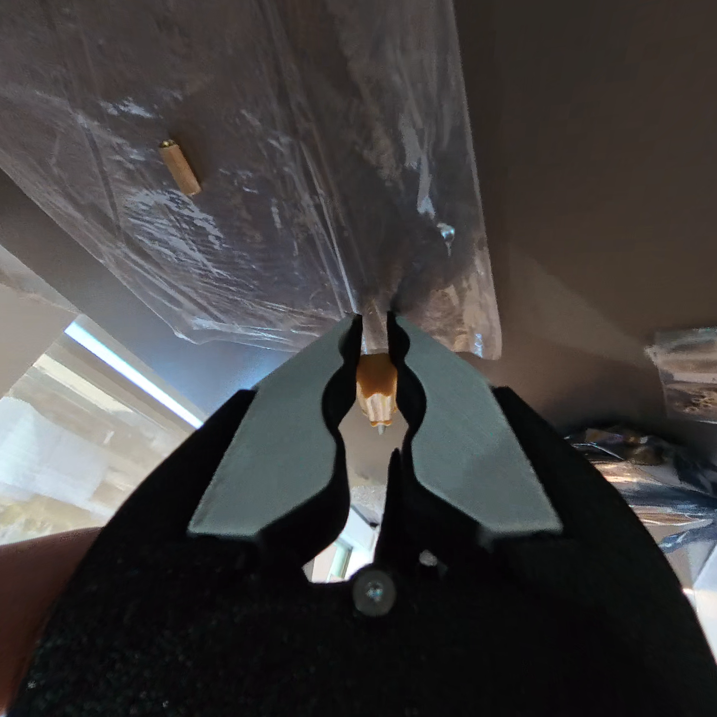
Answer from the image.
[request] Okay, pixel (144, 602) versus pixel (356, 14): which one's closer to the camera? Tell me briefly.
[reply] That would be pixel (144, 602).
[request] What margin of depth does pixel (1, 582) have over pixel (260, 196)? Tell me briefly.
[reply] Pixel (1, 582) is 7.9 centimeters farther back.
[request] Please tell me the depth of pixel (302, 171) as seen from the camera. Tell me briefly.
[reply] I'd say 11.1 centimeters.
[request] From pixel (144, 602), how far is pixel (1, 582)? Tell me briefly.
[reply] roughly 22.5 centimeters
